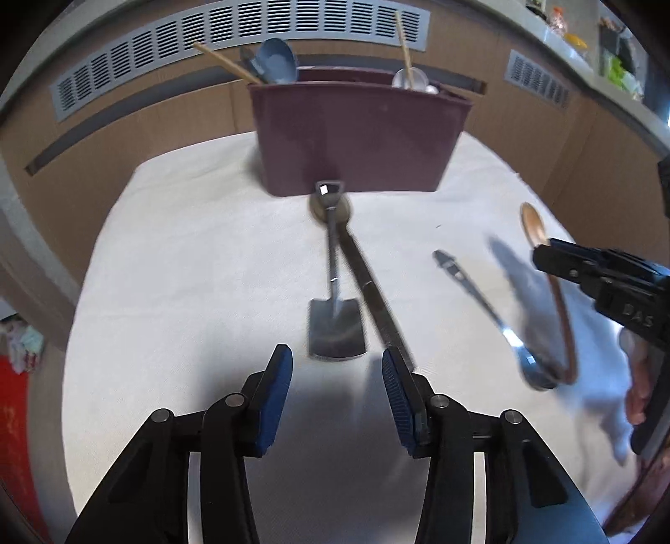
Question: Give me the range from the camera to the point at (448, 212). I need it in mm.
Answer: About 217 mm from the camera.

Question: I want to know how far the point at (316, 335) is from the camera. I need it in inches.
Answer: That's 5.5 in.

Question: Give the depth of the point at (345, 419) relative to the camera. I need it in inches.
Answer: Around 4.5 in.

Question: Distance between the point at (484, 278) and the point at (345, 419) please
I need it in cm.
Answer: I get 14.1 cm.

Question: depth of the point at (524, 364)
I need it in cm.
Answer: Close to 13.2 cm.

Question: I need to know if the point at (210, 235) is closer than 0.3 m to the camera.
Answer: Yes

